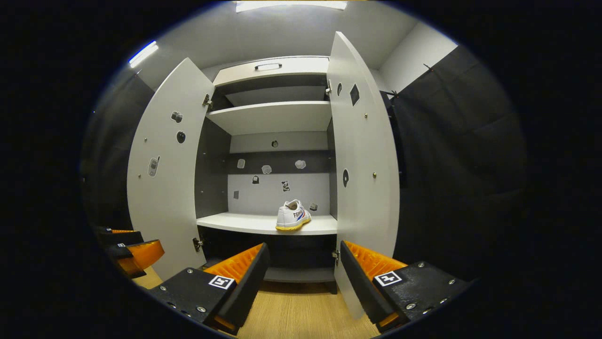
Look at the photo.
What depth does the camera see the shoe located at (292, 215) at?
376mm
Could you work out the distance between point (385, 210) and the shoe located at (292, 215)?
268mm
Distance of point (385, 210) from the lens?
150mm
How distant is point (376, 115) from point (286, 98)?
598mm
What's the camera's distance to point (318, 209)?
665mm
